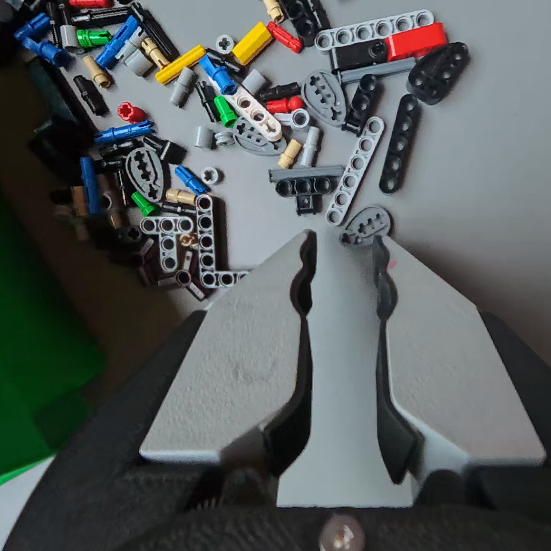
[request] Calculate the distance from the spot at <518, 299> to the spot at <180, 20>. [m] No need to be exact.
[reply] Just about 0.18 metres.
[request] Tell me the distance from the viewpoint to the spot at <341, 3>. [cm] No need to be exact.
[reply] Looks like 15 centimetres.
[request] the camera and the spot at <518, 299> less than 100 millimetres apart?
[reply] no
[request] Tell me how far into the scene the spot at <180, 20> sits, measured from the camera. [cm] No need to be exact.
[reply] About 17 centimetres from the camera.
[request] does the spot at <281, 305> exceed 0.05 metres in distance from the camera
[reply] yes
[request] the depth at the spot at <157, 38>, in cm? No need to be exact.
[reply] It's 17 centimetres away.
